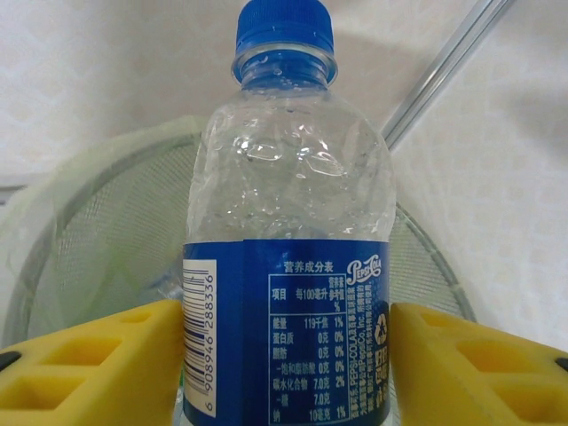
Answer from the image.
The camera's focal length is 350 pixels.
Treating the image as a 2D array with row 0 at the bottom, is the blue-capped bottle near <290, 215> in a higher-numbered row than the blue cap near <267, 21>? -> no
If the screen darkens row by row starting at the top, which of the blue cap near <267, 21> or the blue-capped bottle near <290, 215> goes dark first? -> the blue cap
